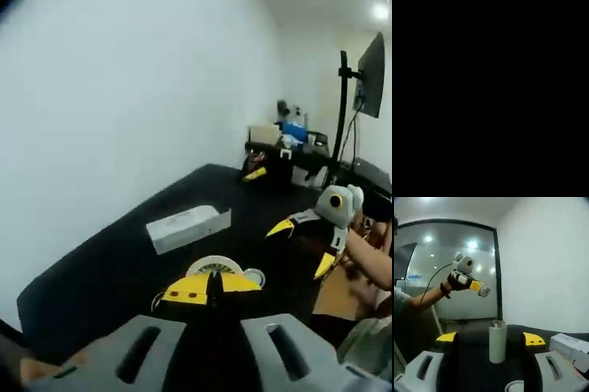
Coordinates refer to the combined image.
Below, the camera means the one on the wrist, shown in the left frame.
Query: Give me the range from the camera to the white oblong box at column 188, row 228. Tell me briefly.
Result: About 18.1 inches from the camera.
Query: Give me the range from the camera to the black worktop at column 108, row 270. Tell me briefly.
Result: About 16.5 inches from the camera.
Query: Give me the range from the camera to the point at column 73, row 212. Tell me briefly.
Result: About 18.6 inches from the camera.
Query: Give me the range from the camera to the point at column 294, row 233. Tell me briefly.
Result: About 10.1 inches from the camera.
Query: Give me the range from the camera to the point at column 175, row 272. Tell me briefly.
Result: About 16.1 inches from the camera.
